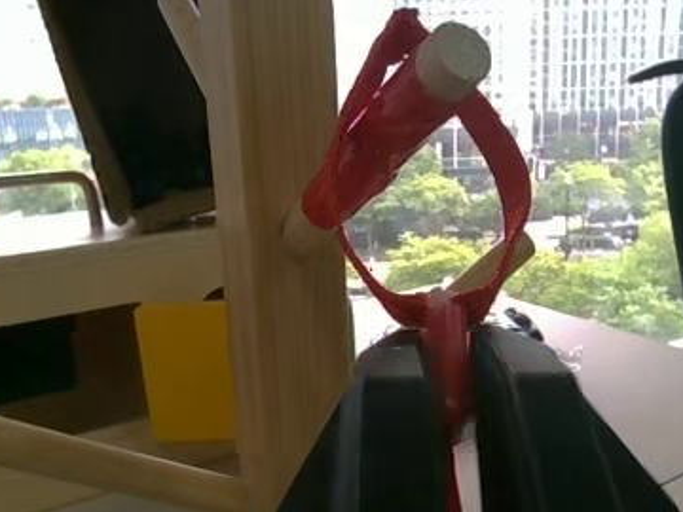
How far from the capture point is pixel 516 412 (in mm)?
73

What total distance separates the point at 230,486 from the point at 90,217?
0.293 m

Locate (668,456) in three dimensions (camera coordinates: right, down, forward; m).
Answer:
(0.202, 0.124, 0.446)

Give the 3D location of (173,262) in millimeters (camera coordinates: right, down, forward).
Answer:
(-87, 4, 393)

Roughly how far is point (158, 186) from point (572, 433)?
0.369 metres

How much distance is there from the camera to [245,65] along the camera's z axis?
10.8 centimetres

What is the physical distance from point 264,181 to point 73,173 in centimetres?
32.6

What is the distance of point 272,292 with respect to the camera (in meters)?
0.115

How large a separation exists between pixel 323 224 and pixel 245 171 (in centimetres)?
1.4

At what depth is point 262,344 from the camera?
4.59 inches

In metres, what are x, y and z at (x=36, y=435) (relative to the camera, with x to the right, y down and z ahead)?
(-0.060, 0.035, 0.147)

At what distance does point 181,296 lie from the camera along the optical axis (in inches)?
15.63

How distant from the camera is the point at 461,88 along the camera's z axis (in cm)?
10.1

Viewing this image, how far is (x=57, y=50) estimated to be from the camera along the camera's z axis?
385 millimetres

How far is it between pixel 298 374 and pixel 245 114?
4.1cm

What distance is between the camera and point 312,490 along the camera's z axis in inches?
2.72

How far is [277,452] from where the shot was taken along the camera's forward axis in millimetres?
124
